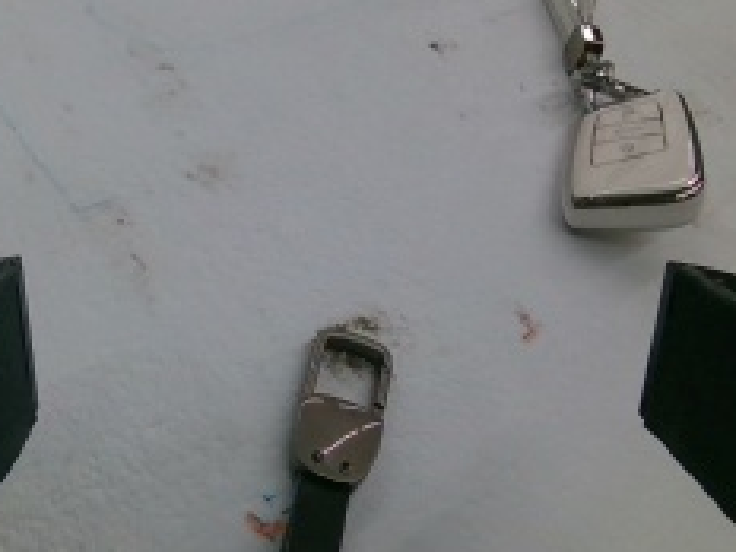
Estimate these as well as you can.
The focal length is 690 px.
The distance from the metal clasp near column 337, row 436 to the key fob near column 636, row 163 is 139 mm.
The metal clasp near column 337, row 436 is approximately 19 mm in width.
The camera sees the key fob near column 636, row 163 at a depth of 222 mm.
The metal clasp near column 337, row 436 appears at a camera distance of 162 mm.
